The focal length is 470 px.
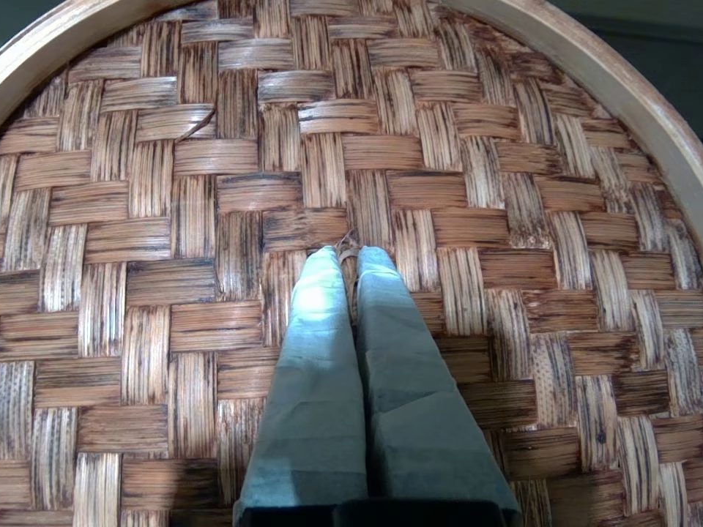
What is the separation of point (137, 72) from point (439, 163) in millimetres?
111

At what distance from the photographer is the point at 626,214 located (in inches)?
6.66

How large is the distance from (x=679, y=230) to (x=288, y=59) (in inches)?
5.84

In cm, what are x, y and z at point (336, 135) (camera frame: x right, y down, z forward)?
(-0.6, -4.5, 16.8)

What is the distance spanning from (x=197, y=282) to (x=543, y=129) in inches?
5.14

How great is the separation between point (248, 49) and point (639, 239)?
5.95 inches

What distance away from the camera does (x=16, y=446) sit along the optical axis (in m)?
0.132

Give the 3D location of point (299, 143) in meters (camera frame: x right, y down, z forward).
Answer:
(-0.019, -0.042, 0.165)

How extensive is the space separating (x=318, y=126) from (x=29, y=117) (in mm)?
99

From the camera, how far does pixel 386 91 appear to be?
17.3cm

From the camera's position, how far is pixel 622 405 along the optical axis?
0.152m

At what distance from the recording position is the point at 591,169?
17.2 centimetres

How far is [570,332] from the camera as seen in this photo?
0.157 meters

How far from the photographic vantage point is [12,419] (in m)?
0.134

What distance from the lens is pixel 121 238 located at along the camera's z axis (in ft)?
0.485

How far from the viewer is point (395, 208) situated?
0.162 meters

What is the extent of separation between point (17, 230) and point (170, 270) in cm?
5.3

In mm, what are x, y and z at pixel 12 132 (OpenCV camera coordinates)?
(-115, -44, 150)
